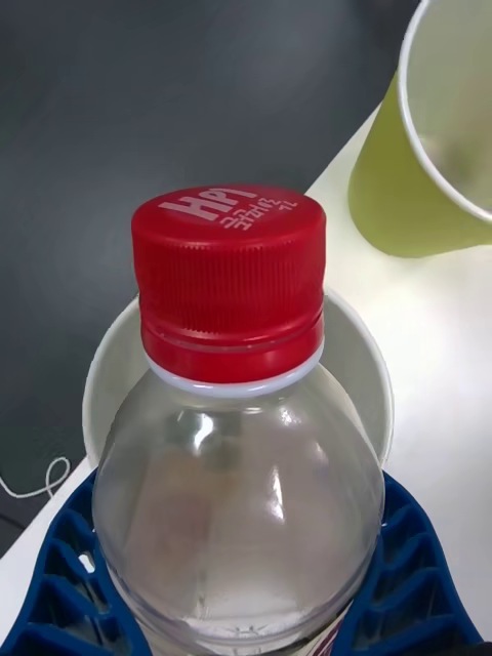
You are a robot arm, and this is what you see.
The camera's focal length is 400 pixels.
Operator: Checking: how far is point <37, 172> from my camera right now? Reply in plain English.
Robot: Looking through the camera, point <37, 172> is about 1337 millimetres away.
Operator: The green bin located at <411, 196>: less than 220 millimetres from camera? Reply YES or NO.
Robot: NO
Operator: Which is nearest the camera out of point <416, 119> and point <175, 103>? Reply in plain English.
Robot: For point <416, 119> versus point <175, 103>, closer to the camera is point <416, 119>.
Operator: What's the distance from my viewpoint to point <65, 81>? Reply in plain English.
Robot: The camera is separated from point <65, 81> by 1341 millimetres.
